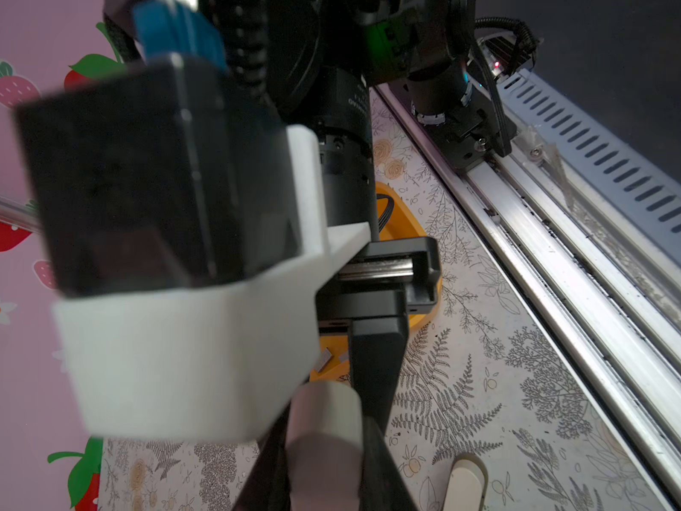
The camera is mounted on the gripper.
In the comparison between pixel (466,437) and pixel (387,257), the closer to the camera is pixel (387,257).
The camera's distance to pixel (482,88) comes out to thirty-five centimetres.
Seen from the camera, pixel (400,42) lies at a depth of sixteen centimetres.
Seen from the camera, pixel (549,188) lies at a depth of twenty-nine centimetres.
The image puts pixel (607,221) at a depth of twenty-six centimetres.
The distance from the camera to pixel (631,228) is twenty-five centimetres.
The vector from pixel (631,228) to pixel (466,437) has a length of twenty-one centimetres.
